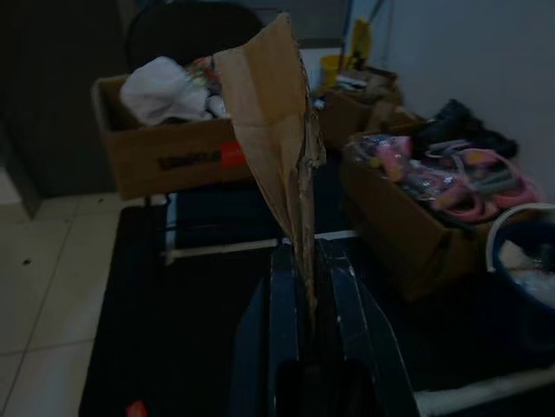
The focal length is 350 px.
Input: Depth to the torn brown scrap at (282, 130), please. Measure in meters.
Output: about 0.104 m
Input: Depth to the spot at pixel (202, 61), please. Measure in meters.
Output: about 0.950 m
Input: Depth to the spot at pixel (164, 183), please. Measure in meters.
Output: about 0.859 m
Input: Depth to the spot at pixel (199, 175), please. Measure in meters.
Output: about 0.883 m
